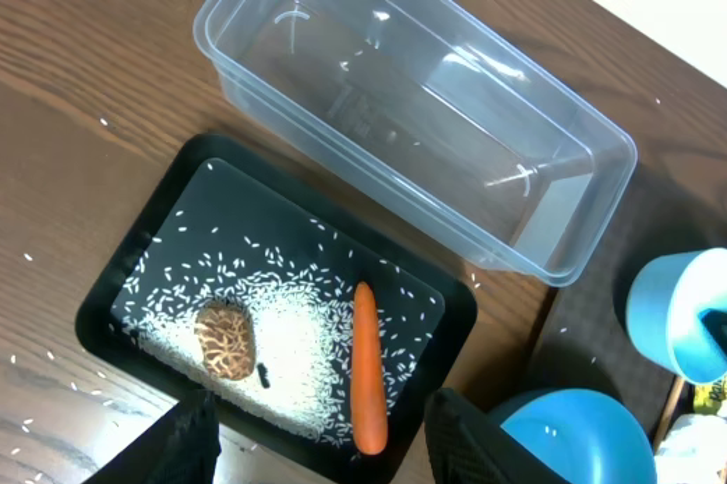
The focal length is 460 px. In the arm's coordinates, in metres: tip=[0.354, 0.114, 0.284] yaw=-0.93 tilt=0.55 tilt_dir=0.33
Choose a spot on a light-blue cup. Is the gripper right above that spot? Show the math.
Light-blue cup: at (662, 313)
Going straight down, the gripper lands at: (255, 314)
Offset right in the picture ≈ 0.337 m
Offset up in the picture ≈ 0.005 m
Picture right, in the arm's axes = (cos(yaw), sin(yaw)) = (cos(-0.93), sin(-0.93)) = (0.598, -0.802)
Picture up, in the arm's axes = (-sin(yaw), cos(yaw)) = (0.802, 0.598)
Move = offset right × picture right + offset up × picture up = 0.337 × (0.598, -0.802) + 0.005 × (0.802, 0.598) = (0.206, -0.267) m
Goal = tip + move = (0.354, 0.114) + (0.206, -0.267) = (0.560, -0.153) m
Distance to move = √(0.206² + (-0.267)²) = 0.337 m
Lined up (within 0.02 m)? 0.337 ≥ 0.02, so no
